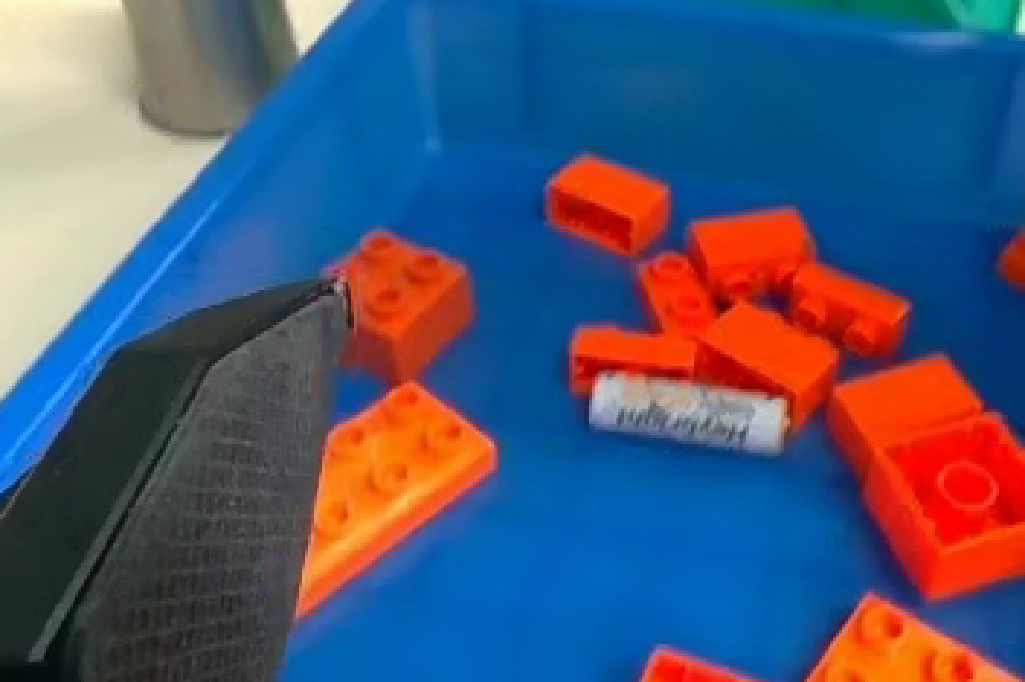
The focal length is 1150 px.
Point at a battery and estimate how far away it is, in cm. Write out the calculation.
Location: (683, 413)
Opposite edges: (590, 398), (788, 427)
Span in the image = √((788 - 590)² + (427 - 398)²) = 200 px
Actual span ≈ 4.7 cm
Distance = focal length · actual span / span in the image = 1150 · 4.7 / 200 = 27.0 cm
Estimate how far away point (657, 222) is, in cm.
33.2
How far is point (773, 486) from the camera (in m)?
0.264
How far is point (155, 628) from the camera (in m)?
0.064
